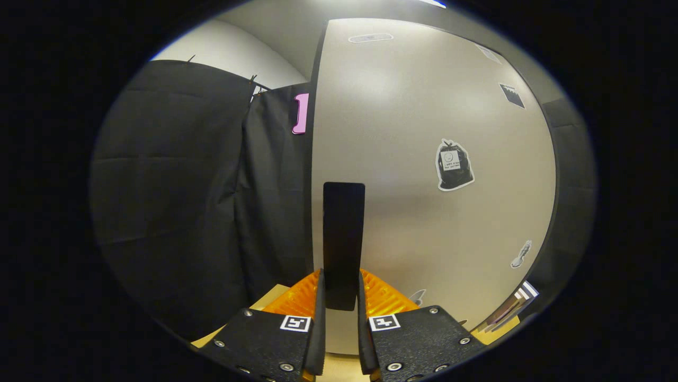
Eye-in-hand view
measured depth of the point at (x=319, y=94): 154 mm
estimated 3D distance, the point at (x=319, y=94) to the point at (x=235, y=263): 1224 mm
the point at (x=442, y=266) depth: 156 mm
the point at (x=290, y=116) → the point at (x=376, y=235) length: 1180 mm
the point at (x=290, y=116) depth from viewpoint: 1041 mm
the point at (x=376, y=235) depth value: 165 mm
relative depth the point at (x=235, y=263) wrt the point at (x=347, y=146): 772 mm
